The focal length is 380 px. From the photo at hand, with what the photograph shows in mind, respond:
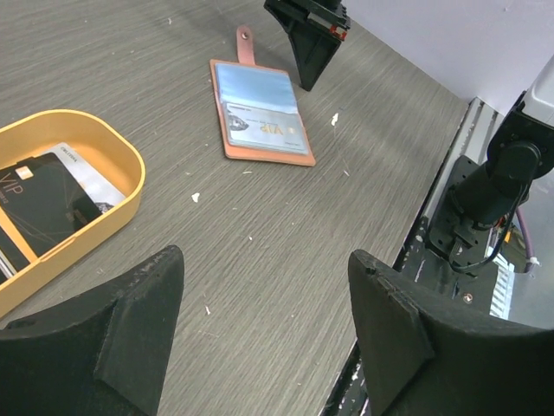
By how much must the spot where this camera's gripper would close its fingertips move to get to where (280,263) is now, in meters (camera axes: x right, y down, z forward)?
(0.008, 0.031, 0.189)

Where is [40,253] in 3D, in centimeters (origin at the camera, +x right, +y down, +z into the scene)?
(-16.3, 3.1, 25.3)

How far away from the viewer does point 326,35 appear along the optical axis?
1.433ft

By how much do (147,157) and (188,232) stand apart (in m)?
0.086

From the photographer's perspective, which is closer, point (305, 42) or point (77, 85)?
point (77, 85)

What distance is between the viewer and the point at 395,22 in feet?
2.179

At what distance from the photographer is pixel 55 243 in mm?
260

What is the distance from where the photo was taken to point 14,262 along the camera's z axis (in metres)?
0.242

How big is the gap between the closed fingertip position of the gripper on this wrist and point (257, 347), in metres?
0.166

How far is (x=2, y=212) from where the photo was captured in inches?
10.17

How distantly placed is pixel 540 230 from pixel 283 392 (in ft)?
1.461

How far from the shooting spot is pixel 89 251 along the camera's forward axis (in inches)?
11.03

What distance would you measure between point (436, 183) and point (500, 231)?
101 mm

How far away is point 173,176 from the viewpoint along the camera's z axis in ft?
1.137

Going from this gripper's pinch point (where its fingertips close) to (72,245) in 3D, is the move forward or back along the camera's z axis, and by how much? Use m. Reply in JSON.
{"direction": "forward", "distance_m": 0.094}

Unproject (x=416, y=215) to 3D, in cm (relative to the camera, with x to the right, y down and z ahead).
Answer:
(16.5, 0.9, 44.5)

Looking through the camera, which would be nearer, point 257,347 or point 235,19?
point 257,347

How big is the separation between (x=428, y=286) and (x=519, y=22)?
0.477 metres

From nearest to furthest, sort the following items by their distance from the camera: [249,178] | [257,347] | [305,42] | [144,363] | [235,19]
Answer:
[144,363]
[257,347]
[249,178]
[305,42]
[235,19]

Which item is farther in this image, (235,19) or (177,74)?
(235,19)

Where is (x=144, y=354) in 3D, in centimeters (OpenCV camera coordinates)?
(-3.6, 4.0, 10.2)

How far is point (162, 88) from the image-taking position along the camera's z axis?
0.405 m

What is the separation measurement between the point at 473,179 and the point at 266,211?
25.4 centimetres

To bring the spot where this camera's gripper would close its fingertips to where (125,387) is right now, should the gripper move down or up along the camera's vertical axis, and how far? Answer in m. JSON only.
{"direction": "down", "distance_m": 0.024}

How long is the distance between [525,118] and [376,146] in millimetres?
170

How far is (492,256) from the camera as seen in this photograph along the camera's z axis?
17.06 inches

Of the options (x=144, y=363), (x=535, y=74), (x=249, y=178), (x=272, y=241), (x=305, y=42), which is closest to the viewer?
(x=144, y=363)
